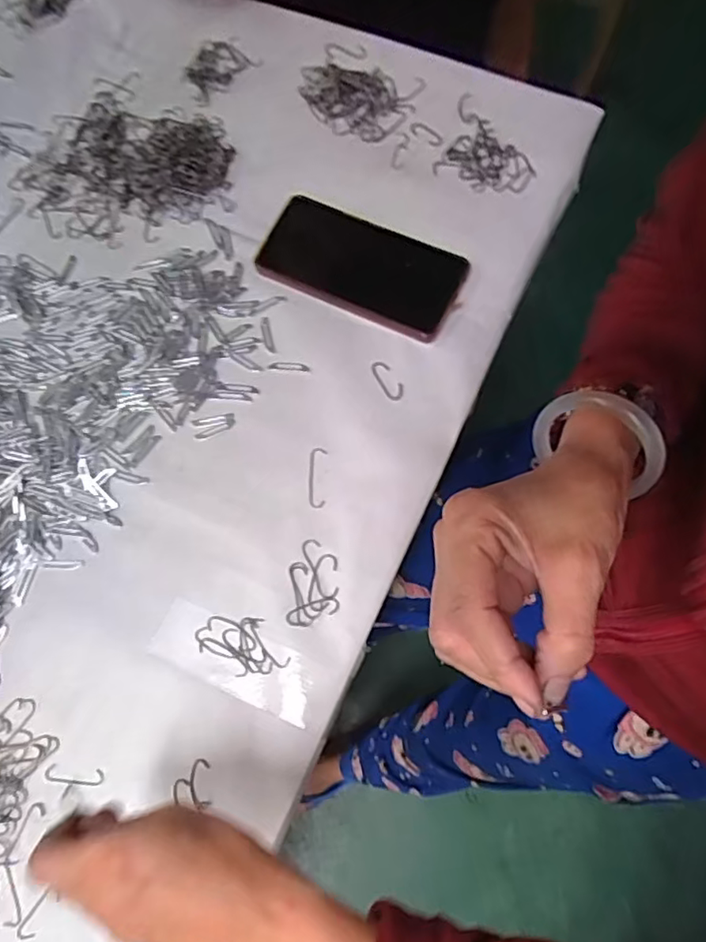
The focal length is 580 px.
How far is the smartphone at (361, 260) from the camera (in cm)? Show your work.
Edges: (269, 231), (453, 303)
True size across the view ≈ 16.1 cm
Apparent size = √((453 - 269)² + (303 - 231)²) = 198 px
Distance = focal length × true size / apparent size = 580 × 16.1 / 198 = 47.2 cm
